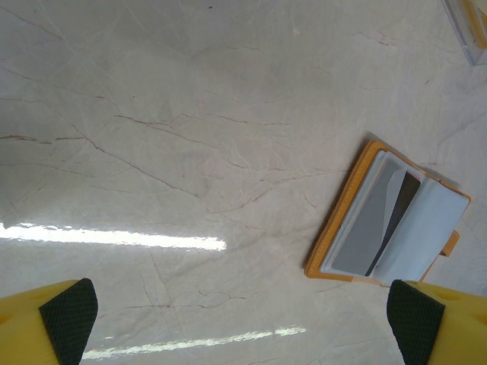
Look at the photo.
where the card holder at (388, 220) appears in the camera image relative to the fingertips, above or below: Above
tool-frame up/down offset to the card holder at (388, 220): Down: 0.053 meters
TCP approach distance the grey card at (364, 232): 0.111 meters
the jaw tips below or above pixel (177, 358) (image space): Above
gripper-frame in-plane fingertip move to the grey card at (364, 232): Right: 0.090 meters; down: 0.054 meters
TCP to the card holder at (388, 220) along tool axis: 0.123 meters
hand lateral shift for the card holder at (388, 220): Right: 0.113 meters
